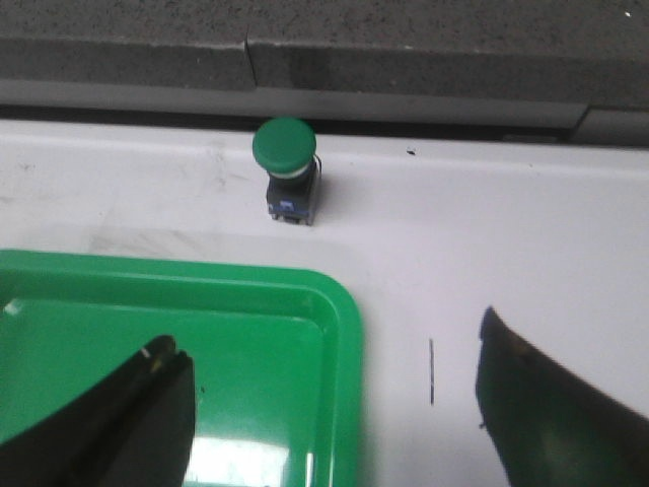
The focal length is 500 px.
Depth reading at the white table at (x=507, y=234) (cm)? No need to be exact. 35 centimetres.
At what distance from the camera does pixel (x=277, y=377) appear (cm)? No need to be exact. 31 centimetres.
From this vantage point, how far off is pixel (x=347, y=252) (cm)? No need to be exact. 34 centimetres.
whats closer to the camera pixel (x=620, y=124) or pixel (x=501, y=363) Pixel (x=501, y=363).
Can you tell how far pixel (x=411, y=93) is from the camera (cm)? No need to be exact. 33 centimetres.
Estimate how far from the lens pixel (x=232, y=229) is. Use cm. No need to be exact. 35 centimetres.
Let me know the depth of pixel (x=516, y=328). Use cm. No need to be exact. 32 centimetres.
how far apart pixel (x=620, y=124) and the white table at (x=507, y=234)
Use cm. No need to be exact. 12 centimetres.
